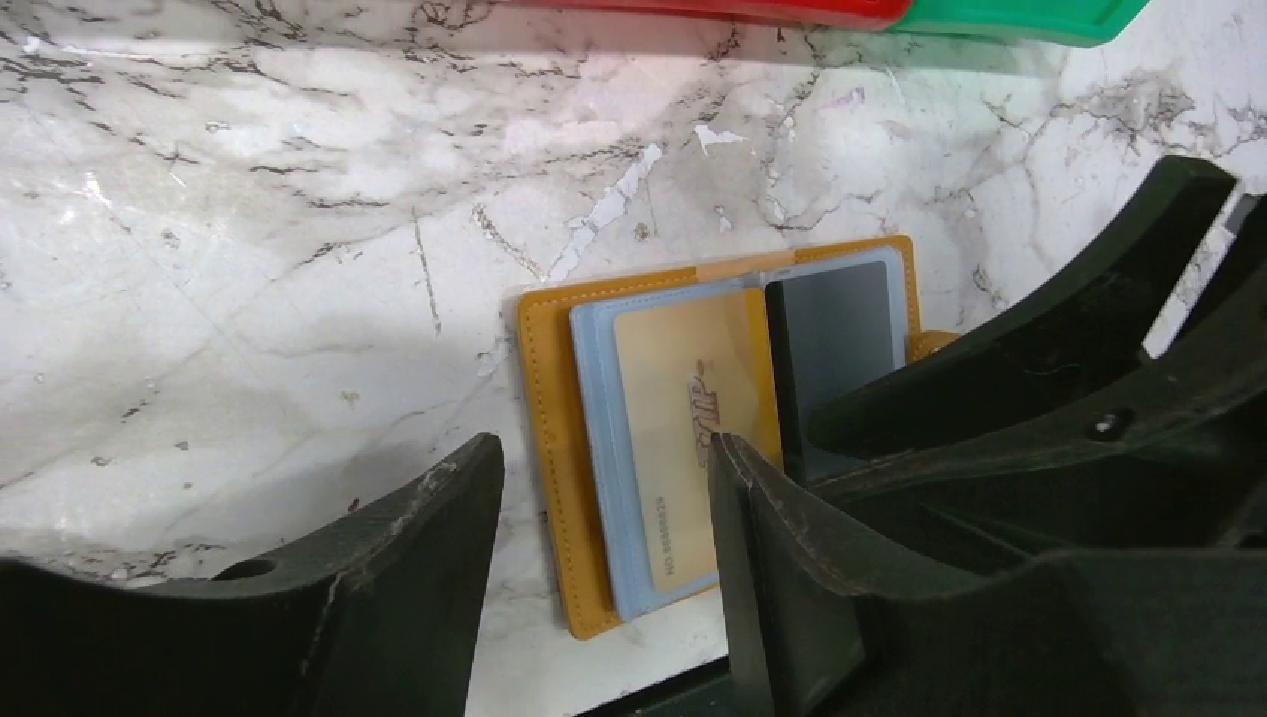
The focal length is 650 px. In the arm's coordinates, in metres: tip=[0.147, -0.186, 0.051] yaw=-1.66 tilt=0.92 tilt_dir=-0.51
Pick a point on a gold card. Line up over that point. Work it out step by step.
Gold card: pixel (692, 344)
Spot straight below the gripper: (549, 426)
Offset right in the picture ≈ 0.044 m
Offset up in the picture ≈ 0.022 m
Picture right, in the arm's axes = (cos(yaw), sin(yaw)) = (cos(-1.66), sin(-1.66)) = (-0.089, -0.996)
Picture up, in the arm's axes = (-sin(yaw), cos(yaw)) = (0.996, -0.089)
Move = offset right × picture right + offset up × picture up = 0.044 × (-0.089, -0.996) + 0.022 × (0.996, -0.089) = (0.018, -0.046) m
New position = tip + move = (0.147, -0.186) + (0.018, -0.046) = (0.165, -0.232) m
Length of the move = √(0.018² + (-0.046)²) = 0.049 m
Lined up already (within 0.02 m)? 0.049 ≥ 0.02, so no
